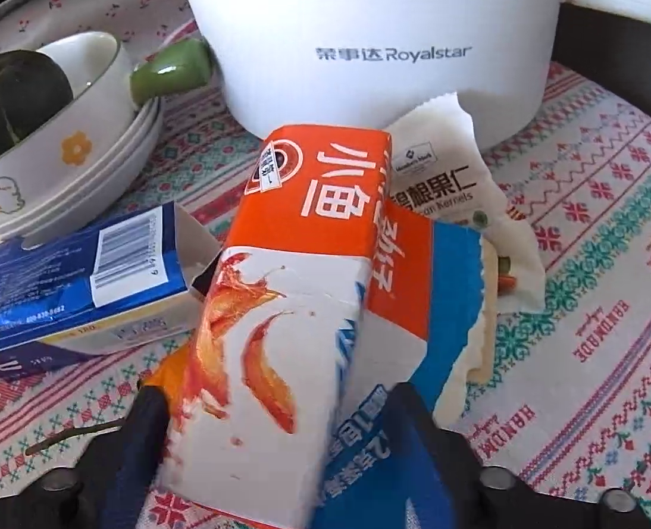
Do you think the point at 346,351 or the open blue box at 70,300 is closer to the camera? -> The point at 346,351.
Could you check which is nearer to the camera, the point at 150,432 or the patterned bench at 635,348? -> The point at 150,432.
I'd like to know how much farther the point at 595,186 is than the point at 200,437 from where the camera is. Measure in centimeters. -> ~11.3 centimetres.
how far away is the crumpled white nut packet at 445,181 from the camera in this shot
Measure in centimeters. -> ~16.2 centimetres.
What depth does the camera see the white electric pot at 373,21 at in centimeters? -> ~15.0 centimetres.
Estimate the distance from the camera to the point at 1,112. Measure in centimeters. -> ~16.2 centimetres.
